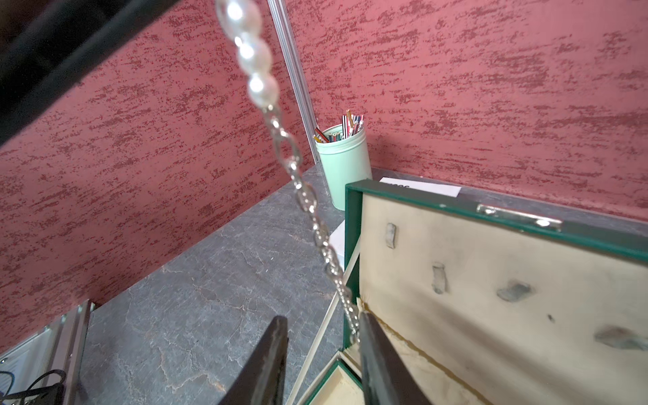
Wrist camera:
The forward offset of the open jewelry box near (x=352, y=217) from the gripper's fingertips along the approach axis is 4.3 inches.
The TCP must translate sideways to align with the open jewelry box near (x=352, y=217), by 1.1 inches right.
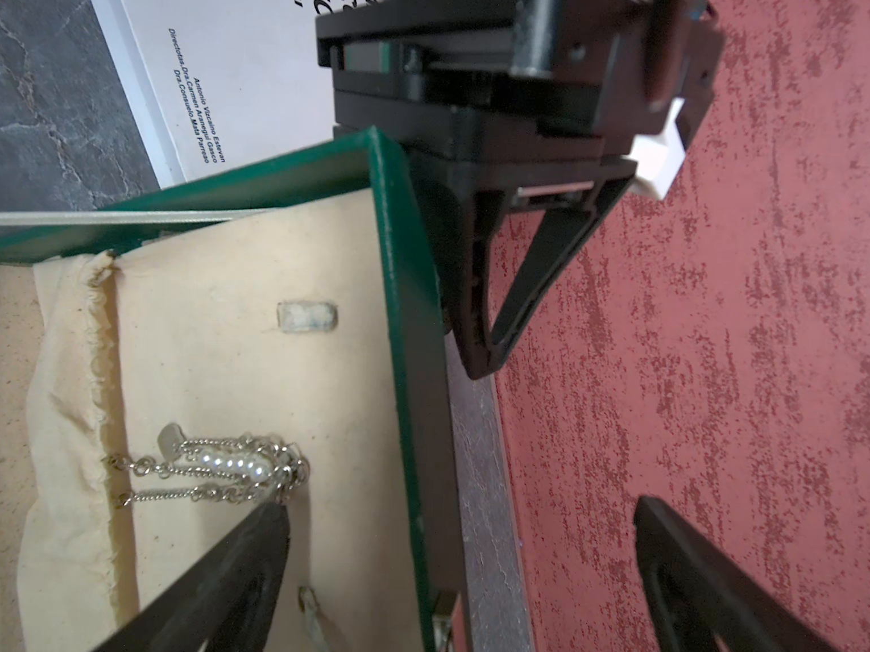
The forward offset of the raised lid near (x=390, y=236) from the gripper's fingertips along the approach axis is 0.7 inches.
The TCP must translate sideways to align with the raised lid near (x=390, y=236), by 0.6 inches left.
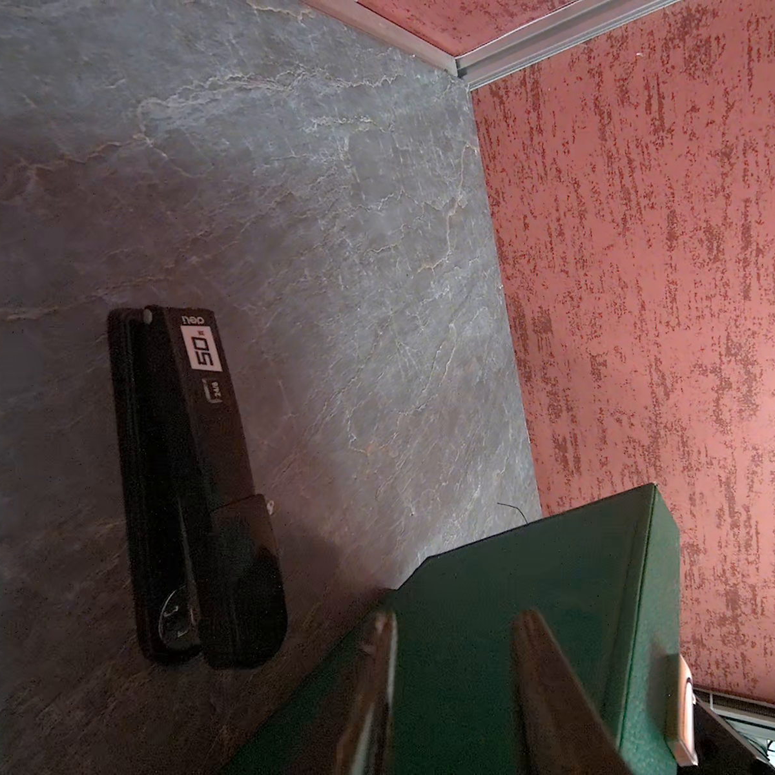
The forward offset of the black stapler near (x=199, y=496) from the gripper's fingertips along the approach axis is 3.0 inches.
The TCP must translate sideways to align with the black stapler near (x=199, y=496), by 4.0 inches left.
